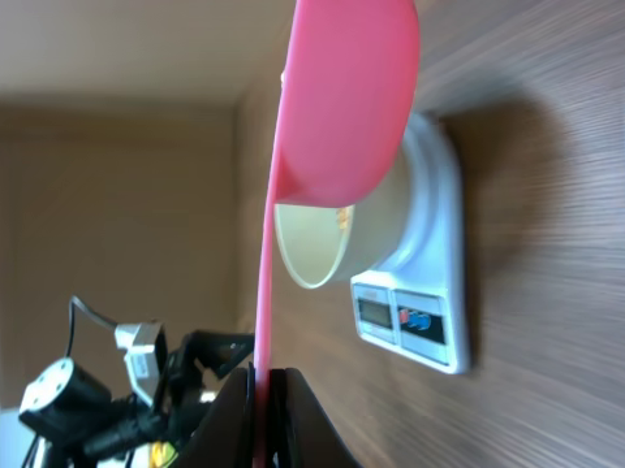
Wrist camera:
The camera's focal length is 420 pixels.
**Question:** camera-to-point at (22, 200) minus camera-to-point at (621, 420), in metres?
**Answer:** 0.723 metres

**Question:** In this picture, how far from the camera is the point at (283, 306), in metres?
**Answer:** 0.755 metres

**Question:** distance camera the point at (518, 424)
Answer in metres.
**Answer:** 0.296 metres

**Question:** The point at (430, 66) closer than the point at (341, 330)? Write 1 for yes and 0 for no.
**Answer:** 1

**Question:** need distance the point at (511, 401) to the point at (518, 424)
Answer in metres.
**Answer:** 0.015 metres

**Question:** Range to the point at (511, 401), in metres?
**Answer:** 0.303 metres

